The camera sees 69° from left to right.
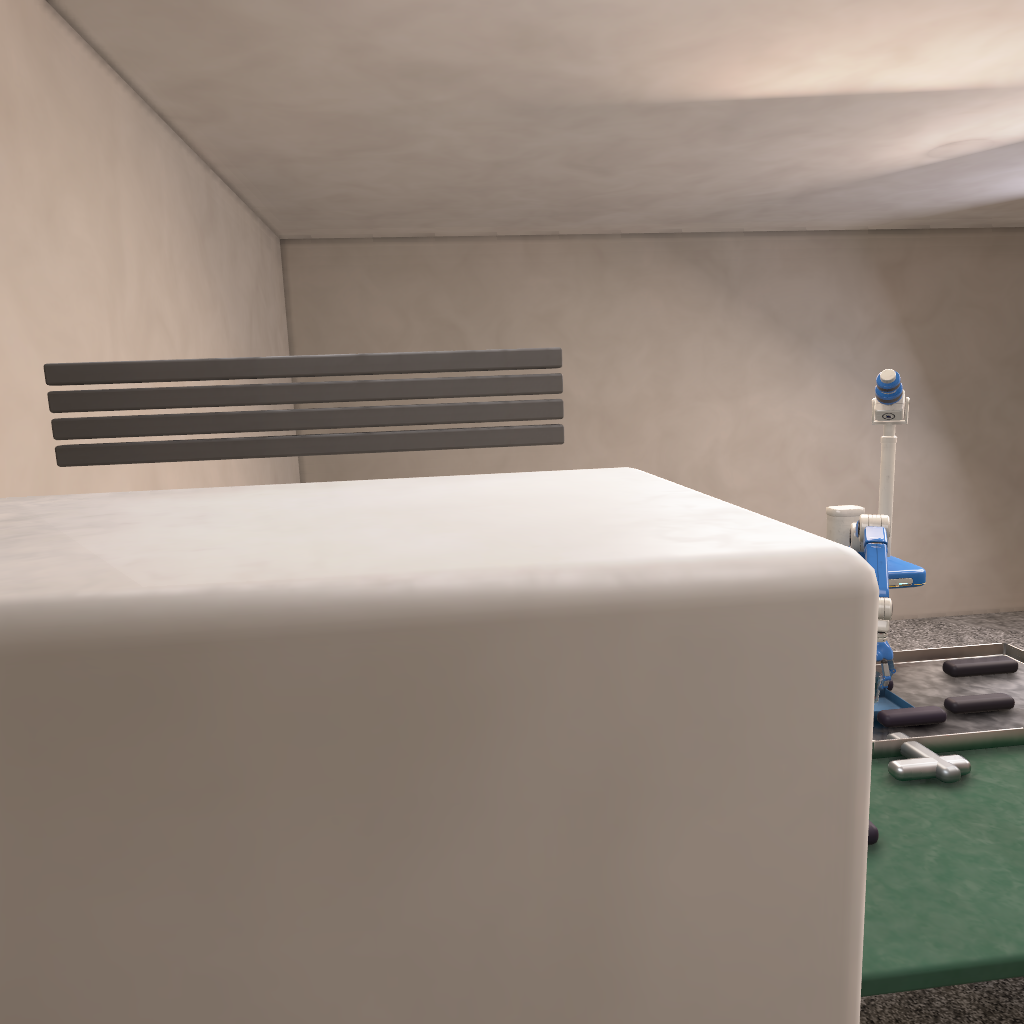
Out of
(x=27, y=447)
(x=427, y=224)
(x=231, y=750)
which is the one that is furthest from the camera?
(x=427, y=224)

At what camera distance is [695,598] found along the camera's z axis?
0.317 m

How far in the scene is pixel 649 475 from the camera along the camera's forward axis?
2.046 ft

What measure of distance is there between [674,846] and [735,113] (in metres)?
3.245

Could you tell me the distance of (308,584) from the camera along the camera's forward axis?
12.20 inches

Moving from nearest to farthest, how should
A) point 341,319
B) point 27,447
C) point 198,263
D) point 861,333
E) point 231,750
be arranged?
1. point 231,750
2. point 27,447
3. point 198,263
4. point 341,319
5. point 861,333

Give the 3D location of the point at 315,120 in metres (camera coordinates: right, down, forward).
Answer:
(-0.759, -1.513, 2.854)

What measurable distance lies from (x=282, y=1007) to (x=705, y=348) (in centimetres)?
546.0

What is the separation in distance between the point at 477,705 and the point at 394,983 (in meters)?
0.135

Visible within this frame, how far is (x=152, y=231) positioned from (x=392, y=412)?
2408 millimetres

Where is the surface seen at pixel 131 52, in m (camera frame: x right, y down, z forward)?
(-1.157, -1.398, 2.246)

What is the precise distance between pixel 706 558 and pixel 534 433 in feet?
1.373

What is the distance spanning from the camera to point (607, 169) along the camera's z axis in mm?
3642

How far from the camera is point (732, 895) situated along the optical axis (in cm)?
34.1

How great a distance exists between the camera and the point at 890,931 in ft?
4.755

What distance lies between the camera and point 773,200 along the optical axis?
4397 millimetres

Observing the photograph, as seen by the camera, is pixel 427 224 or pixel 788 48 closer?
pixel 788 48

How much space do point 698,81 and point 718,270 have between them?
2.810 meters

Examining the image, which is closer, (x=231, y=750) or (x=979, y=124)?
(x=231, y=750)

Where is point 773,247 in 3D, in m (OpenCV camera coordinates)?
(1.883, -1.904, 5.316)

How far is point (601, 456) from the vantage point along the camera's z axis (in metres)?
5.422

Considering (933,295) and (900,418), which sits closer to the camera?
(900,418)

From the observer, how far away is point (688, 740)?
0.326 m
